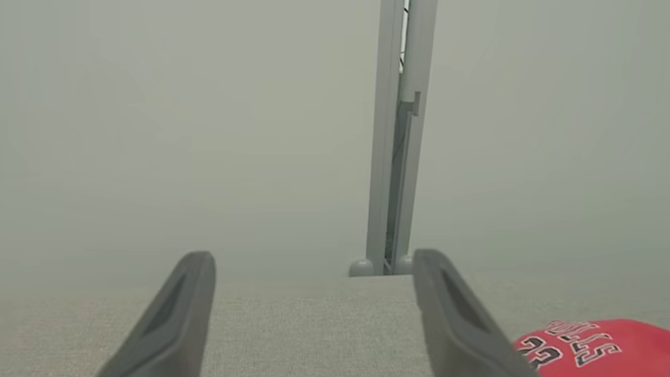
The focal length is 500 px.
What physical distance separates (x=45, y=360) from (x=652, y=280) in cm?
56.4

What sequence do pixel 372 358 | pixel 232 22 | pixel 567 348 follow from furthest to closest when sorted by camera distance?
pixel 232 22 > pixel 372 358 > pixel 567 348

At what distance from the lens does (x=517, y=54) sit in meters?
0.710

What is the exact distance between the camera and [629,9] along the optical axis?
27.48 inches

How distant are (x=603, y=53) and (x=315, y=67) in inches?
15.88

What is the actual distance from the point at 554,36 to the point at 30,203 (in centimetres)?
77.2

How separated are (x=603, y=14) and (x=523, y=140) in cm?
19.4

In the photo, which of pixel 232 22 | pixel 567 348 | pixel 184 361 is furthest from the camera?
pixel 232 22

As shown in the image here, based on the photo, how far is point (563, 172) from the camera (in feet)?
2.531

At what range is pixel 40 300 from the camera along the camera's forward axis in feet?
1.470

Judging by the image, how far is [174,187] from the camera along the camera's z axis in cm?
71.5

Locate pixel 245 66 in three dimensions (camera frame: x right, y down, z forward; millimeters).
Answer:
(-117, -161, 673)

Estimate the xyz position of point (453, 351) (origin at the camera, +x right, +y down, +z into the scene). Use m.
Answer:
(0.020, 0.027, 0.080)

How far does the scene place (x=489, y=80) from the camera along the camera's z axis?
72.0 cm

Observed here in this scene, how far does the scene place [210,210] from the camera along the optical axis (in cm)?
73.3

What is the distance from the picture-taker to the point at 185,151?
701mm

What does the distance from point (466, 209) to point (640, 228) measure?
11.48 inches

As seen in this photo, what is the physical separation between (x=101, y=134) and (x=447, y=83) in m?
0.484

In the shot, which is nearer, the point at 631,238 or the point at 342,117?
the point at 342,117

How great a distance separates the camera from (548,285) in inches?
19.11

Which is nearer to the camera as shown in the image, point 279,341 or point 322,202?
point 279,341

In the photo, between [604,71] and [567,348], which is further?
[604,71]

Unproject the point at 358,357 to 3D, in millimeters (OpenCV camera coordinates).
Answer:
(18, 125, 359)
